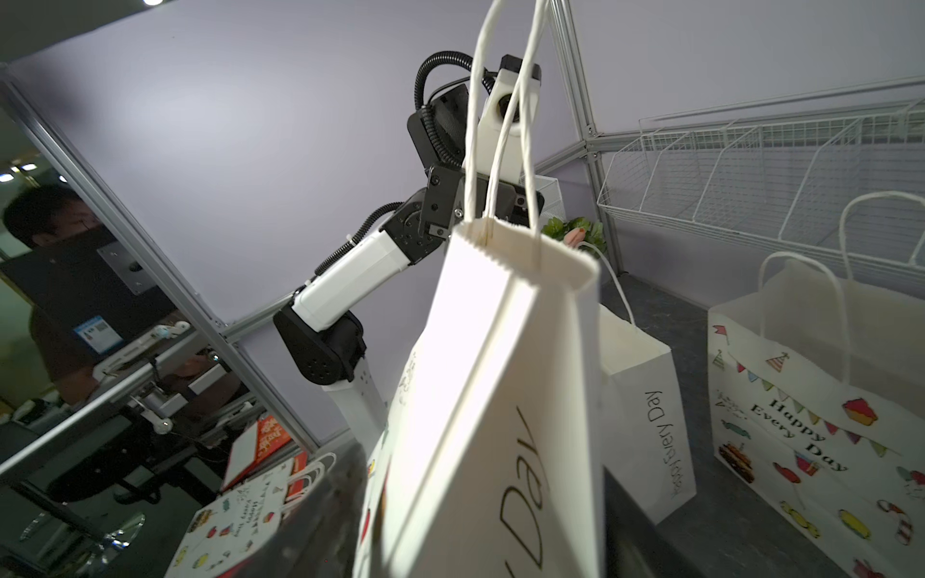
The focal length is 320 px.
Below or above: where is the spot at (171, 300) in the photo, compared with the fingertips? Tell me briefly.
The spot at (171, 300) appears above the fingertips in the photo.

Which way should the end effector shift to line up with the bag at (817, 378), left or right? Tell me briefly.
Confirmed: right.

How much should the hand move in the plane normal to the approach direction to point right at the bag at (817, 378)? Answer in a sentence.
It's 329 millimeters to the right and 124 millimeters down in the gripper's frame.

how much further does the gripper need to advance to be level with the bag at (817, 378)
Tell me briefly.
Around 174 millimeters to go.

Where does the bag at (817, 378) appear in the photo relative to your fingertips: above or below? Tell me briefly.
In the photo, the bag at (817, 378) is above the fingertips.

